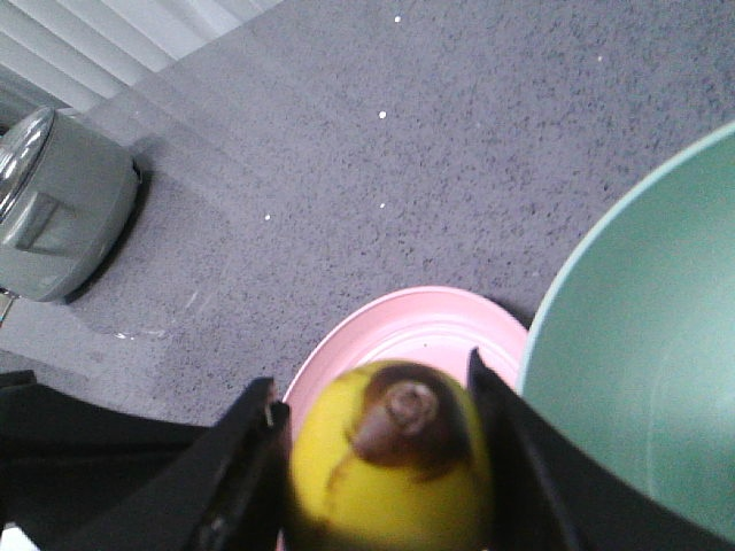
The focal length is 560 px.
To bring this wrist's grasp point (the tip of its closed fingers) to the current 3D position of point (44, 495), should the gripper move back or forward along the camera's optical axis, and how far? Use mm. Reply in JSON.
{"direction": "forward", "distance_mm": 26}

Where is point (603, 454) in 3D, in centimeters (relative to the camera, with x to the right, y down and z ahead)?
(8.5, 6.8, 20.3)

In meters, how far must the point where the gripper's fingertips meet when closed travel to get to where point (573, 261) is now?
0.111

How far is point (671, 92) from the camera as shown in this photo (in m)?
0.319

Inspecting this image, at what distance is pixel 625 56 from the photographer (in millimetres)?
351

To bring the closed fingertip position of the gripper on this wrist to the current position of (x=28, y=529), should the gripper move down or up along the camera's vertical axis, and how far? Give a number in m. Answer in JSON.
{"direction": "down", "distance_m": 0.035}

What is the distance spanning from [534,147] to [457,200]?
2.36 inches

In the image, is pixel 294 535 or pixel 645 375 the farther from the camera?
pixel 645 375

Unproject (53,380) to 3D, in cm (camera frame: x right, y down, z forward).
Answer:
(-38.0, 14.5, 69.9)

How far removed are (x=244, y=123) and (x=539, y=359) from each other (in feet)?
1.855

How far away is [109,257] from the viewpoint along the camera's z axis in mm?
765

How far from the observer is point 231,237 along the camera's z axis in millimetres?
576

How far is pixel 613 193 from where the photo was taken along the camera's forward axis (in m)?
0.313

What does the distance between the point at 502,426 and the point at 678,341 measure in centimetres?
15.9

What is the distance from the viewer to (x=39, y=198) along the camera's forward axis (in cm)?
67.9

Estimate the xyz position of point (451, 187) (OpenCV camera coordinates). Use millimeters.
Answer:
(62, -53, 398)

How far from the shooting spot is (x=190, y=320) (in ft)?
1.811

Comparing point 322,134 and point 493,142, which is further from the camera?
point 322,134

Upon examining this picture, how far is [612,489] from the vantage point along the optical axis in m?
0.070

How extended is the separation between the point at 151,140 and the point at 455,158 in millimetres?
624

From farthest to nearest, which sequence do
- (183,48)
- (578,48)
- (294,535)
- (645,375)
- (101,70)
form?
(101,70) → (183,48) → (578,48) → (645,375) → (294,535)

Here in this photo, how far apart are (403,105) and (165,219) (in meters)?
0.365

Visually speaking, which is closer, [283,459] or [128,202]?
[283,459]

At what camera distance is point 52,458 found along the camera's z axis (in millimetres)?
144

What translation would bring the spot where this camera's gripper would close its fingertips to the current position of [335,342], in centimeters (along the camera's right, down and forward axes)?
(-2.1, 2.0, 25.1)

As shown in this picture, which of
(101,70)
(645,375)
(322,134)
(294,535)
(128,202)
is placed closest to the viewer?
(294,535)

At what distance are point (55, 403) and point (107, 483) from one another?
28mm
